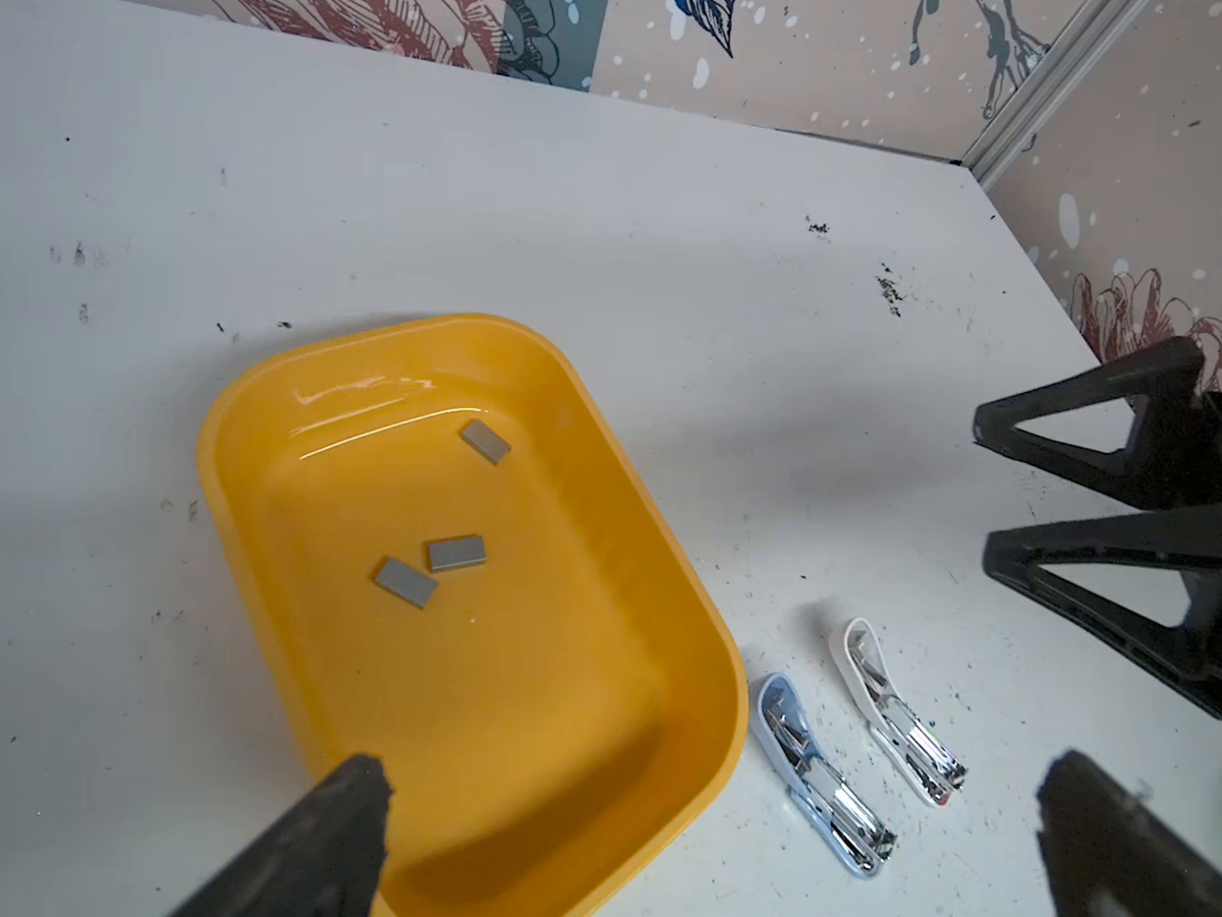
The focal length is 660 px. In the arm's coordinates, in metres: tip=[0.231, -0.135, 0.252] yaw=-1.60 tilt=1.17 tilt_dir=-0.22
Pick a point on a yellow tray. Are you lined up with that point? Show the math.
Yellow tray: at (588, 750)
Spot straight below the gripper: (462, 906)
Offset right in the picture ≈ 0.047 m
Offset up in the picture ≈ 0.058 m
Picture right, in the arm's axes = (cos(yaw), sin(yaw)) = (cos(-1.60), sin(-1.60)) = (-0.029, -1.000)
Picture up, in the arm's axes = (-sin(yaw), cos(yaw)) = (1.000, -0.029)
Move = offset right * picture right + offset up * picture up = 0.047 * (-0.029, -1.000) + 0.058 * (1.000, -0.029) = (0.057, -0.049) m
Goal = tip + move = (0.231, -0.135) + (0.057, -0.049) = (0.288, -0.184) m
Length of the move = sqrt(0.057^2 + (-0.049)^2) = 0.075 m
Lined up (within 0.02 m)? 0.075 >= 0.02, so no
